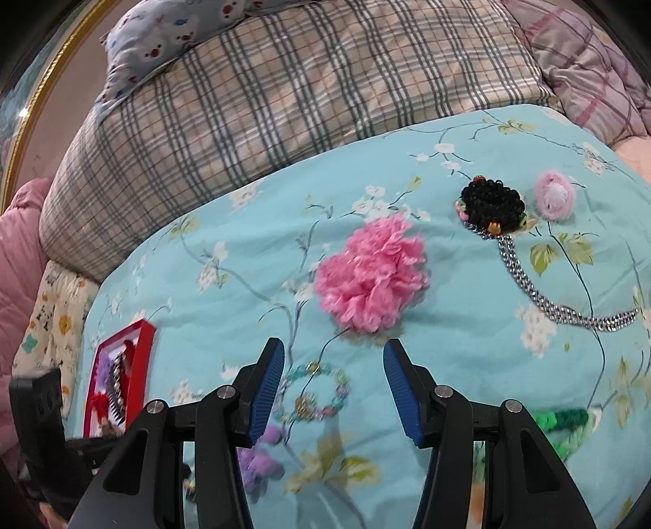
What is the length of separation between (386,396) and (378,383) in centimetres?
1.1

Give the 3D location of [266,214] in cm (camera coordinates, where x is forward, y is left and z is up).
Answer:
(33.6, 9.0, 9.1)

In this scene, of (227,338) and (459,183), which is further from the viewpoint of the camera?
(227,338)

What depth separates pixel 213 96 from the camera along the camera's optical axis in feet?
1.016

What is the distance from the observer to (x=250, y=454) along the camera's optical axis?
0.166m

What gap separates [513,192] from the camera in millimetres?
176

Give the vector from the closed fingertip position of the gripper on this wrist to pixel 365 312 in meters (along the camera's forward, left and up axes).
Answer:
(0.037, -0.023, 0.014)

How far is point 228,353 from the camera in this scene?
0.260 meters

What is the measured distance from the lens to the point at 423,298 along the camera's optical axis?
183 mm

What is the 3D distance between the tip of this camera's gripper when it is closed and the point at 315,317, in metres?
0.097

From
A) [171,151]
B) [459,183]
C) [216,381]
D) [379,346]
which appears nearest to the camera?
[379,346]

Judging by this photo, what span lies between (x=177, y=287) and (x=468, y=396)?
0.408 meters

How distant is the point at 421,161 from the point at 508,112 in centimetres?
22.5

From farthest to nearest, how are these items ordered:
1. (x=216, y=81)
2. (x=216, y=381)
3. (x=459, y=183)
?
(x=216, y=81) > (x=216, y=381) > (x=459, y=183)

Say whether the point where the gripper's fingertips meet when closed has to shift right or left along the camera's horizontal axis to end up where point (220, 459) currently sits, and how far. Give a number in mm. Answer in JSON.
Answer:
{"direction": "left", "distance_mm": 30}

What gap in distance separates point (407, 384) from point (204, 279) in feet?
1.102

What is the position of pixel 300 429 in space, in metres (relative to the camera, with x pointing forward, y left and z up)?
(0.166, 0.023, -0.114)

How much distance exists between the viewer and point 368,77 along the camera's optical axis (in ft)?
1.035

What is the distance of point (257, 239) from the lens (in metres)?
0.317

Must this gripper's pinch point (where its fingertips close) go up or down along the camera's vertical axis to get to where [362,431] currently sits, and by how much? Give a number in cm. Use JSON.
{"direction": "down", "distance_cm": 6.5}

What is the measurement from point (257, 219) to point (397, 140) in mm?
232

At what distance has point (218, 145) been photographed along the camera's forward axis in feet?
1.176

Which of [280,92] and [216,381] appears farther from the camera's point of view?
[280,92]

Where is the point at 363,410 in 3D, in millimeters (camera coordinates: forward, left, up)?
(155, -23, -90)

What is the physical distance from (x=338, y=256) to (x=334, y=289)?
0.027 m

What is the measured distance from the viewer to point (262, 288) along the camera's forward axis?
285 mm
